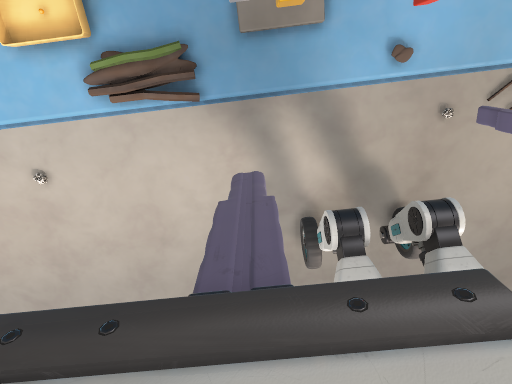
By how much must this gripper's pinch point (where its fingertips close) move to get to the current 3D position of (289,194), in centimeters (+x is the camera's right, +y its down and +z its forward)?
(14.4, 1.3, 105.0)

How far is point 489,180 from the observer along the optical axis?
124.1 centimetres

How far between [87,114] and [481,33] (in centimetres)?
92.0

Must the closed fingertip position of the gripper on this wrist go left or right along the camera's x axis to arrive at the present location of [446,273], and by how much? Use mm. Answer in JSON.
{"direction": "right", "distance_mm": 52}

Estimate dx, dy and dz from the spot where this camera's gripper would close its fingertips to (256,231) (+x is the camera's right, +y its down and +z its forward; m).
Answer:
(0.004, 0.019, -0.082)

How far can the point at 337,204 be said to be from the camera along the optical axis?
1.28 meters

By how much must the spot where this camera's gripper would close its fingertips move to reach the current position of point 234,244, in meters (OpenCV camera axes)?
(-0.004, 0.023, -0.089)

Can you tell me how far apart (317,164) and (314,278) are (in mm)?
561

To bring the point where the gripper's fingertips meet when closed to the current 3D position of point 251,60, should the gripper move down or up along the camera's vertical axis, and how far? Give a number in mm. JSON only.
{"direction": "up", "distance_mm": 293}

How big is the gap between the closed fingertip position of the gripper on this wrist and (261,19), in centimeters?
54.9

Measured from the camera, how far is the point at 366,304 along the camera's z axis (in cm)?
6.9

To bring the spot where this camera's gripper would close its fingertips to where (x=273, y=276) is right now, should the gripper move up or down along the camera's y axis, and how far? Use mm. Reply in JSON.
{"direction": "down", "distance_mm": 30}

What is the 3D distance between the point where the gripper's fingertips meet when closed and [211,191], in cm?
105.8

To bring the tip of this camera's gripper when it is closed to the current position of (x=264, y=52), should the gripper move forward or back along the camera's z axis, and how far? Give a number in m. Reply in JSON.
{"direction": "forward", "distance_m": 0.464}

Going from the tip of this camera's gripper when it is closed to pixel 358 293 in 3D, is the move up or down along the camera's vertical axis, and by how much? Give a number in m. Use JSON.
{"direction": "down", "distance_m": 0.027}

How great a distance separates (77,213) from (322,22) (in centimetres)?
119.5

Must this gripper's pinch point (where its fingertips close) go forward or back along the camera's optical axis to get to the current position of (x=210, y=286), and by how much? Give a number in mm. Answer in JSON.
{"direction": "back", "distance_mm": 111}

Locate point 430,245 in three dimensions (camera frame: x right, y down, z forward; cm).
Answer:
(49.9, 15.3, 86.1)

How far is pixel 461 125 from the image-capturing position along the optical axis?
1.16 metres

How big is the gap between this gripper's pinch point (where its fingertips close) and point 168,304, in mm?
137
